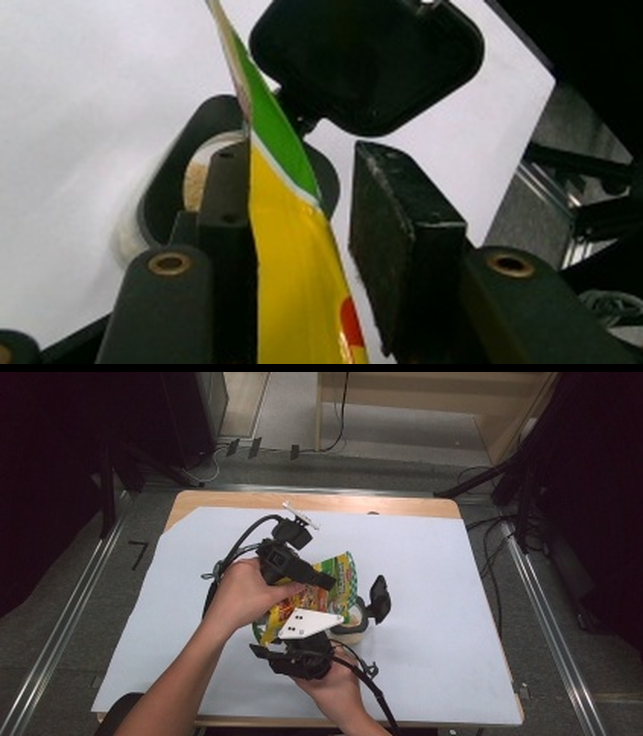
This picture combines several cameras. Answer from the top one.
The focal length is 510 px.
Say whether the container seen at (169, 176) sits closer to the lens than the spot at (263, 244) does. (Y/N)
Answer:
N
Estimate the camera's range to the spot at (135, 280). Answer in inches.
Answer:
Somewhere near 2.7 in.
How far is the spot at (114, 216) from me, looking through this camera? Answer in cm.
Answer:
25.5 cm from the camera.
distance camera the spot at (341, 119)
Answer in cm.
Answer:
Roughly 22.6 cm from the viewpoint.
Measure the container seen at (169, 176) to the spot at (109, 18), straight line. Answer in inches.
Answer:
Somewhere around 5.6 in.
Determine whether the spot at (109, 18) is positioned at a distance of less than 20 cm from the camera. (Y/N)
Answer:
N
